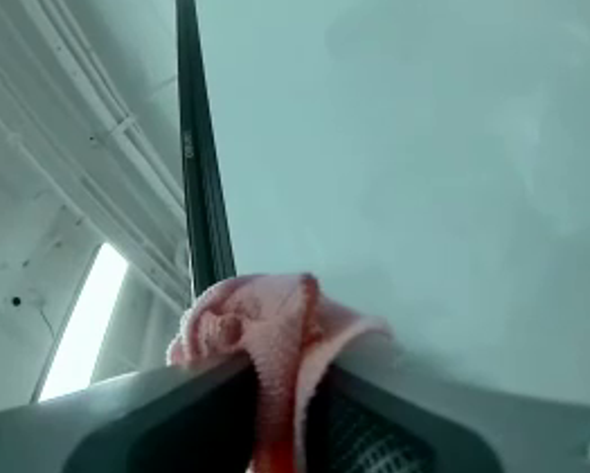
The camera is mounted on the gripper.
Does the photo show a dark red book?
no
How far away from the viewer does the surface at (x=548, y=156) sit, in centimeters?
13
